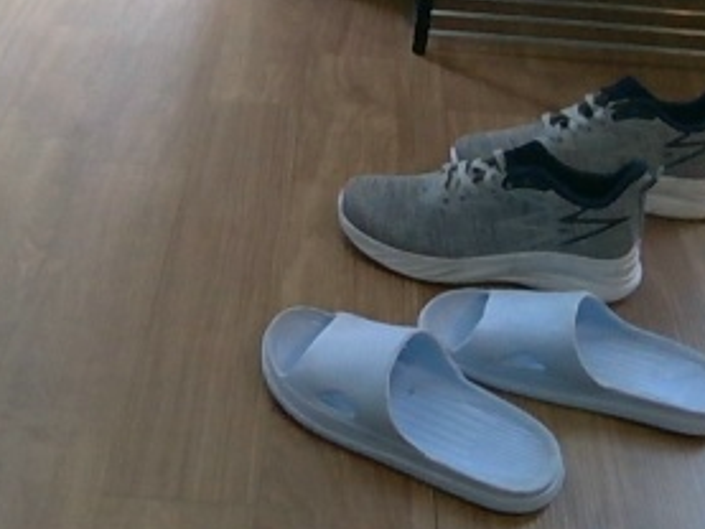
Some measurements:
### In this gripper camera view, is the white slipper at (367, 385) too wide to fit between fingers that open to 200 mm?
no

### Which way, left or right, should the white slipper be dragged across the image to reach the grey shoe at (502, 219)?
right

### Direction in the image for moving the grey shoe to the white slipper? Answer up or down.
down

